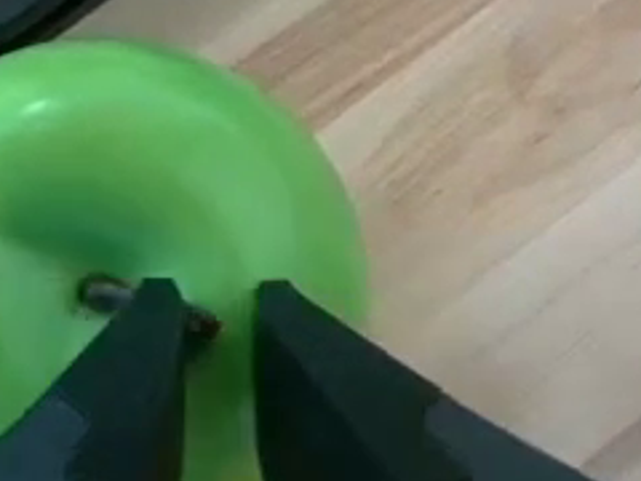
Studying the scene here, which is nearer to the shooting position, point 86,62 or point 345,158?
point 86,62

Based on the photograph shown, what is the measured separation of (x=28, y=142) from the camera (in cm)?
10.6

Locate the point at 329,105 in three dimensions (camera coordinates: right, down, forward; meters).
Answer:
(0.001, -0.028, 0.183)

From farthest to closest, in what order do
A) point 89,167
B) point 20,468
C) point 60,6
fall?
1. point 60,6
2. point 89,167
3. point 20,468

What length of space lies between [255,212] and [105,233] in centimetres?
2.0

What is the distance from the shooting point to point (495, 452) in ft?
0.23

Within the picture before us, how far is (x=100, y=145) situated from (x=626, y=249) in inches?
4.56

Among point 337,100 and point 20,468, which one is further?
point 337,100

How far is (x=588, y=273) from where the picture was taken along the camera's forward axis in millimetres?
183

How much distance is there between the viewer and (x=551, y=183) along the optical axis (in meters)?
0.18

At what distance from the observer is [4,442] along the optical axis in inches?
2.50

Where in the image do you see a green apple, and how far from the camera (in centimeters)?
[81, 201], 10.8 centimeters

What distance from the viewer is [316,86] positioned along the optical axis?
18.3 centimetres

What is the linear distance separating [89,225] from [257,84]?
0.266 ft

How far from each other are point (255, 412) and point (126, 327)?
2.1cm

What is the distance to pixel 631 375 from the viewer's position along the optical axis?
7.15 inches

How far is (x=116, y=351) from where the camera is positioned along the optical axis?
82 millimetres

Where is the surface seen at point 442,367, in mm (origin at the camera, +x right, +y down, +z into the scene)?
(22, 24, 179)
